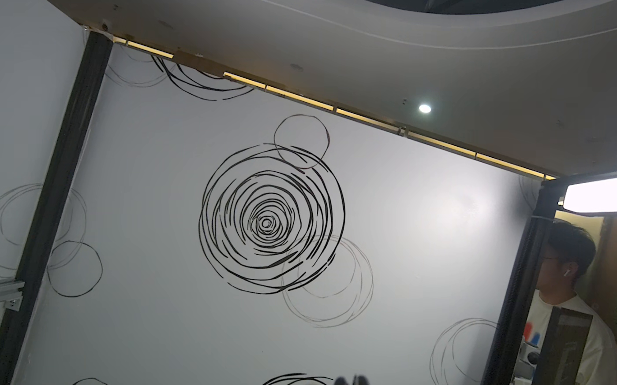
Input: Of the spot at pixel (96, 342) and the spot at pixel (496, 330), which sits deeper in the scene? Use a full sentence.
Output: Of the spot at pixel (96, 342) and the spot at pixel (496, 330), the one farther from the camera is the spot at pixel (96, 342).
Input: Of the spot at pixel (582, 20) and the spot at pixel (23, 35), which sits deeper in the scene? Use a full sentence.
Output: Of the spot at pixel (582, 20) and the spot at pixel (23, 35), the one farther from the camera is the spot at pixel (582, 20).
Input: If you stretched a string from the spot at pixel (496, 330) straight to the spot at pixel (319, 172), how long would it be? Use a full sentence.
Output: Going straight from the spot at pixel (496, 330) to the spot at pixel (319, 172) covers 0.512m.
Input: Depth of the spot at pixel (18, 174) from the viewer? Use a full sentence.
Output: The spot at pixel (18, 174) is at a depth of 0.657m.
